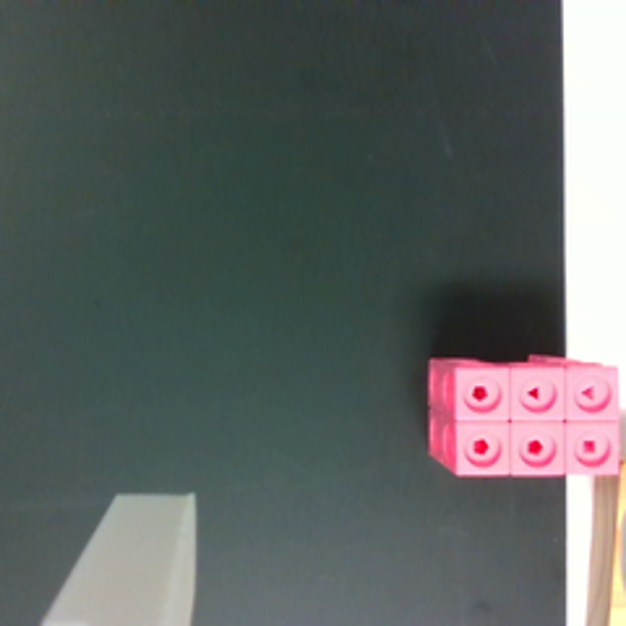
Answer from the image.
Prompt: Planning a pinch grasp on the pink block at [538, 442]: how wide is it, in inches? Leave out the unit.
Response: 0.7

Prompt: How far does the camera sit from the pink block at [538, 442], in inches? Leave out the unit.
Response: 11.6

